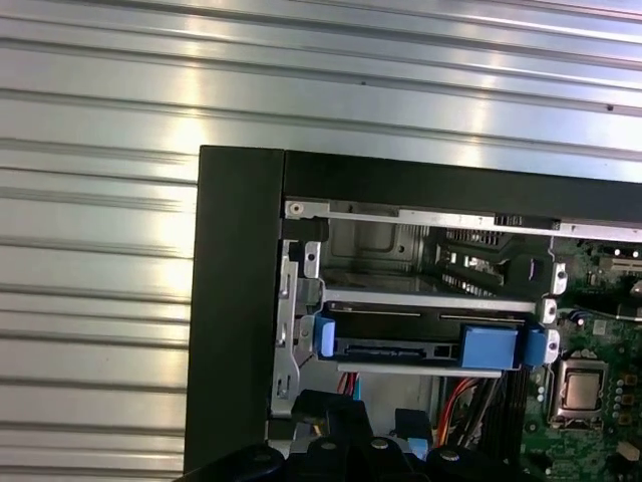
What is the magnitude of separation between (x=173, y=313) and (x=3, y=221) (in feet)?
0.518

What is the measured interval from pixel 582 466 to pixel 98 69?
0.550m

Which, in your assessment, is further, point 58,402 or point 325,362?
point 58,402

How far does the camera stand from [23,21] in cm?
31.3

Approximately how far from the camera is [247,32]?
12.94 inches

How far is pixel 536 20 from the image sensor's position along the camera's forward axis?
13.57 inches

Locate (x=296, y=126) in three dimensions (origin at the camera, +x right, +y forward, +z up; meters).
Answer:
(-0.021, 0.338, 0.102)

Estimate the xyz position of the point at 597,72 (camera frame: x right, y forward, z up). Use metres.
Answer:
(0.248, 0.353, 0.156)

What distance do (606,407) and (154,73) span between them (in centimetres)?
49.3

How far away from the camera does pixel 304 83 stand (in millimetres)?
336

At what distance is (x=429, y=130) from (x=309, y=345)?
239 millimetres

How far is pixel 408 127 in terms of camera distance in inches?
13.58

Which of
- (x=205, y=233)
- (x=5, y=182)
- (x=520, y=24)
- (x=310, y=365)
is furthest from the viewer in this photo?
(x=520, y=24)

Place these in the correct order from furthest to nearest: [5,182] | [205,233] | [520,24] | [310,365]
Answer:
[520,24], [5,182], [310,365], [205,233]

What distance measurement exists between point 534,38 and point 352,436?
37.7 centimetres

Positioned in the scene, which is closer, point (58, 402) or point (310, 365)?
point (310, 365)

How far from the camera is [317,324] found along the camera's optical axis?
0.620 feet

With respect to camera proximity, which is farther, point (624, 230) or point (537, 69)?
point (537, 69)

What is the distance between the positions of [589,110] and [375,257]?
0.237 metres

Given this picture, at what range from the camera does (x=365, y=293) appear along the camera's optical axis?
0.193 meters

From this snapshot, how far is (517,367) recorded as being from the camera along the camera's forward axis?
0.664 ft

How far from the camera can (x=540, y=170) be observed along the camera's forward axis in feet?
1.170

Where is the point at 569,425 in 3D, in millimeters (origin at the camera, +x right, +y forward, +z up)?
(224, 355, -162)
